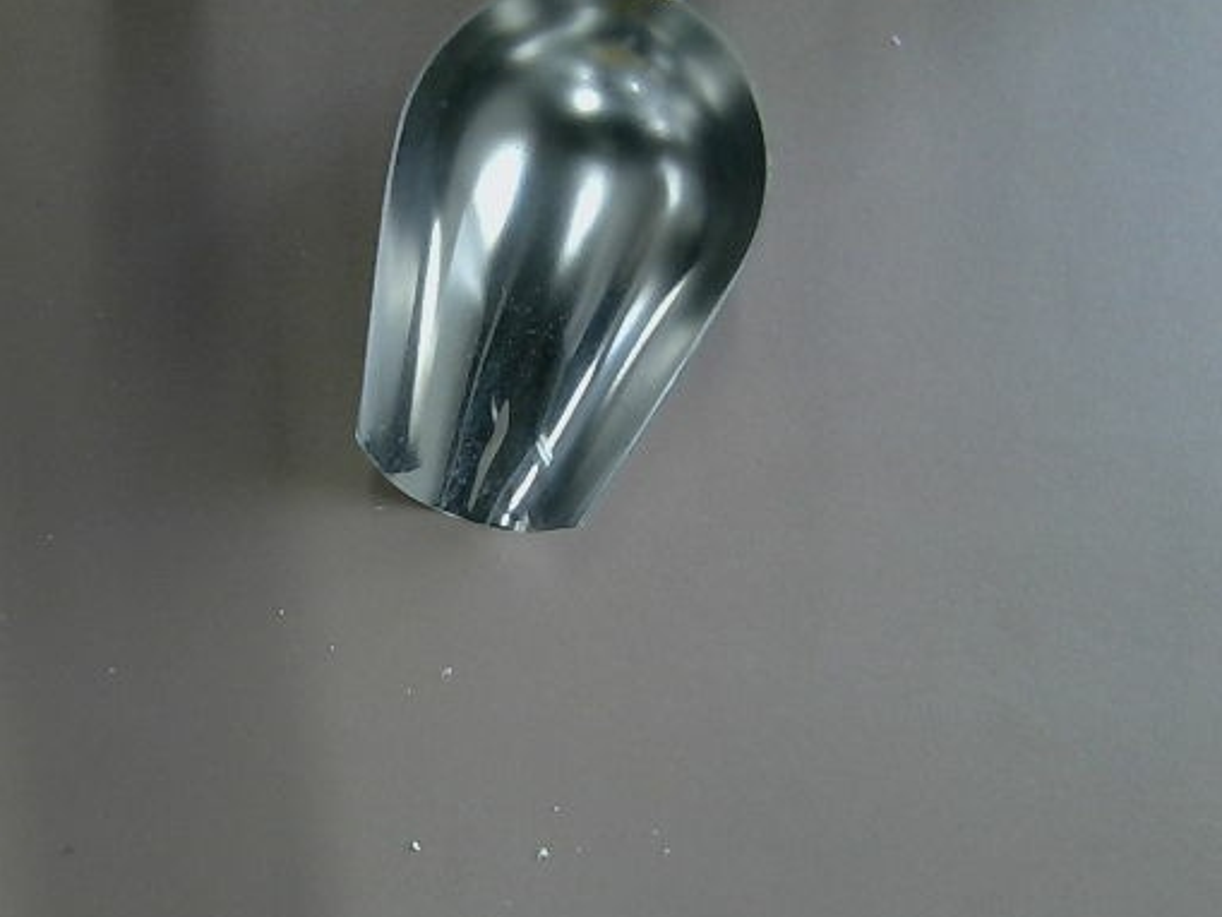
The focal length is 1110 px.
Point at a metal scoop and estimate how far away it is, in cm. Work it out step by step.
Position in the image: (555, 253)
Edges: (379, 224), (738, 271)
Span in the image = √((738 − 379)² + (271 − 224)²) = 362 px
Real span ≈ 9.5 cm
Depth = focal length × real span / span in the image = 1110 × 9.5 / 362 = 29.1 cm
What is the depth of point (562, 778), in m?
0.34
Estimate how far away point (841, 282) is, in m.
0.33
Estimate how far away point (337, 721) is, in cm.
33.7
